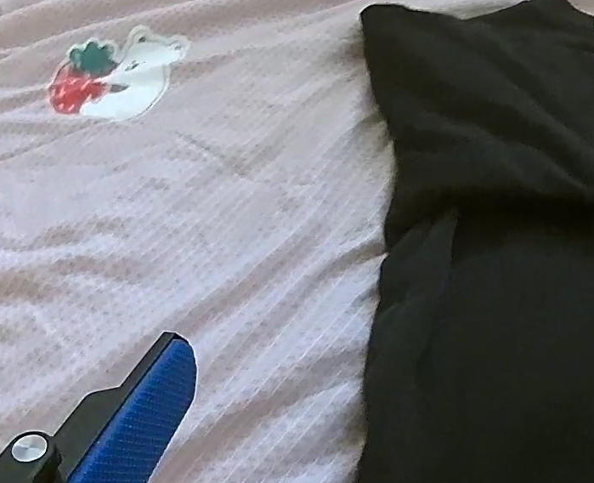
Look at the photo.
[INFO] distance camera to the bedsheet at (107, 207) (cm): 25.4
